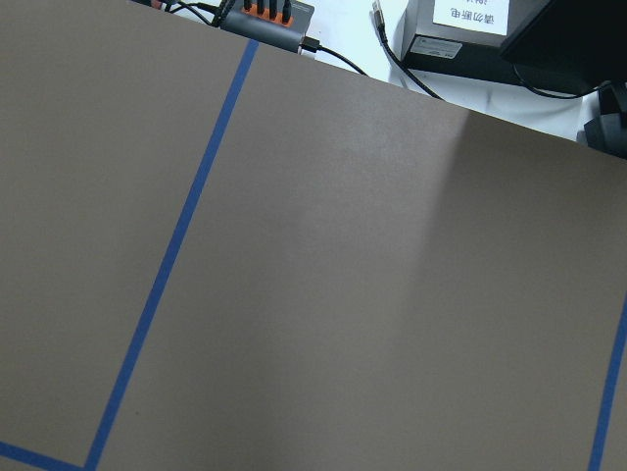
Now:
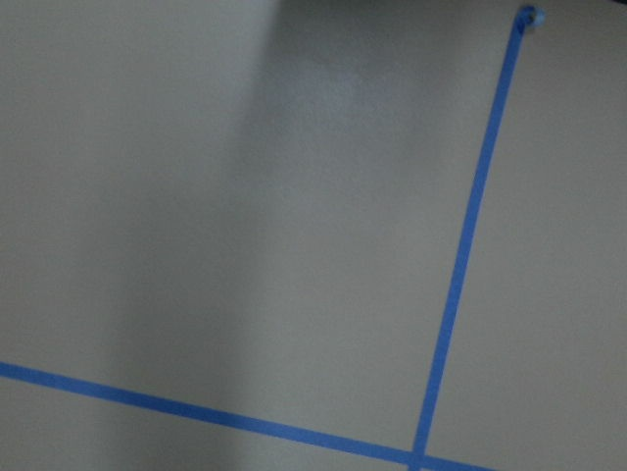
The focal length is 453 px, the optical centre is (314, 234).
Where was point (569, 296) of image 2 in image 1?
out of view
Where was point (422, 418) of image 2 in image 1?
out of view
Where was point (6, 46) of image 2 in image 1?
[214, 216]
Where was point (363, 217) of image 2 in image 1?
[515, 385]
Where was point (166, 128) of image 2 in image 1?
[345, 294]
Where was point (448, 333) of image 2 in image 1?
out of view
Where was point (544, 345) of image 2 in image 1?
out of view
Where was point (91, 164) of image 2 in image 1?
[281, 324]
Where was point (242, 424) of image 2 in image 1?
out of view
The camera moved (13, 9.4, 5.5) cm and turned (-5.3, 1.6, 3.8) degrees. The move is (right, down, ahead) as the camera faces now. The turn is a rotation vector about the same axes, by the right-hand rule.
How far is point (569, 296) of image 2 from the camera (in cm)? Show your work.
Same point in image 1: out of view, so can't triangulate
Depth ≈ 35.8 cm
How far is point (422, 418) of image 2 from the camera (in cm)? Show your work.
Same point in image 1: out of view, so can't triangulate
Depth ≈ 34.3 cm
